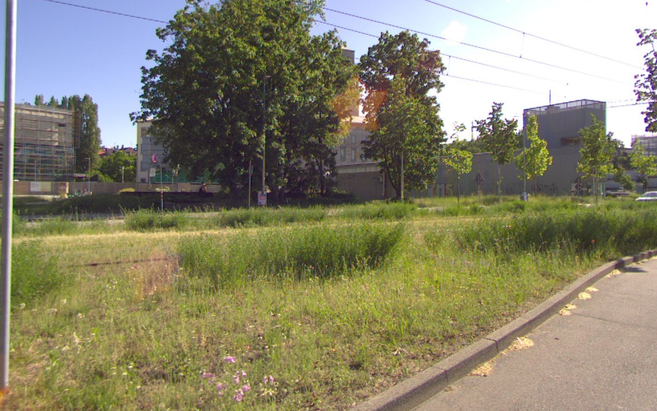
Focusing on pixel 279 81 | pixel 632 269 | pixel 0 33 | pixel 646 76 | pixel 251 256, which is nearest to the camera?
pixel 0 33

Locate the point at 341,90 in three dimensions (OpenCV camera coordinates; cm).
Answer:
(114, -1060, 4641)

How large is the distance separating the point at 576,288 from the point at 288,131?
111ft

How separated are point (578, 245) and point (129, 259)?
8.52 meters

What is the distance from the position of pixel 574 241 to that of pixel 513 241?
56.8 inches

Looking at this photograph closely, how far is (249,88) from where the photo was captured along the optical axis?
3373 centimetres

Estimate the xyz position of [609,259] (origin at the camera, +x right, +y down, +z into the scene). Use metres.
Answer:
(5.08, 0.93, 9.47)

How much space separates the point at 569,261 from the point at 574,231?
2.93 meters

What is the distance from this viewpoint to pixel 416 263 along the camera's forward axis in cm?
807

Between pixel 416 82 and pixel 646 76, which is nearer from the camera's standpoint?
pixel 646 76

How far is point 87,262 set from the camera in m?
7.54

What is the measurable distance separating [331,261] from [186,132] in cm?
2461

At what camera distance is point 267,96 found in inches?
1277

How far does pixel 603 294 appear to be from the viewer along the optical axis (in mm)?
7034

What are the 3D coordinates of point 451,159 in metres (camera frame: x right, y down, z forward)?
(11.88, -4.40, 48.75)

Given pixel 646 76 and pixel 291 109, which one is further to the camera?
pixel 291 109

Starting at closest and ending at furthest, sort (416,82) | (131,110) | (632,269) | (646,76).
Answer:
1. (632,269)
2. (646,76)
3. (131,110)
4. (416,82)

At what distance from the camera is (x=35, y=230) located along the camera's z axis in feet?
39.0

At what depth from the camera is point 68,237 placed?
34.6ft

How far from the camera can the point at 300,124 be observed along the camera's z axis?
36.4 metres

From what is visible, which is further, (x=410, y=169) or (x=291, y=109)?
(x=410, y=169)

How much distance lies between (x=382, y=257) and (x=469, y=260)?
5.08ft

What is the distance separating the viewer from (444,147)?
4855 centimetres
